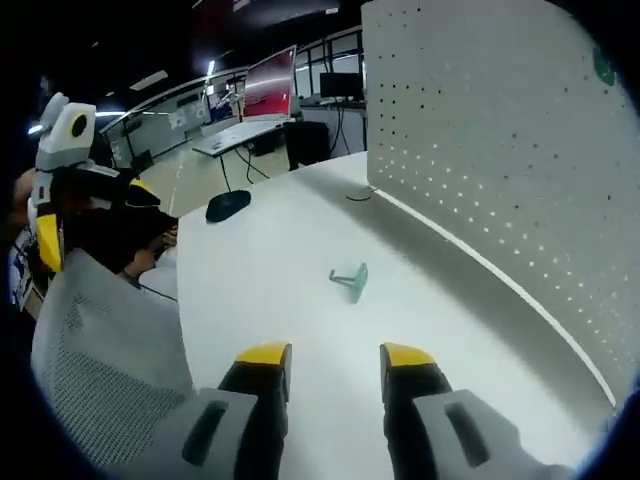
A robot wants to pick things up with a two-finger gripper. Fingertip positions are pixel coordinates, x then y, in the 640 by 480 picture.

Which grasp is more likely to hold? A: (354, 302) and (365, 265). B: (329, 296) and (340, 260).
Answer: A

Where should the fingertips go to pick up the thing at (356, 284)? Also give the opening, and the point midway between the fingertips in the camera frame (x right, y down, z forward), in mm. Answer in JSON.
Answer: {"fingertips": [[347, 278], [374, 286]], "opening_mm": 32, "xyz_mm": [32, 42, 234]}

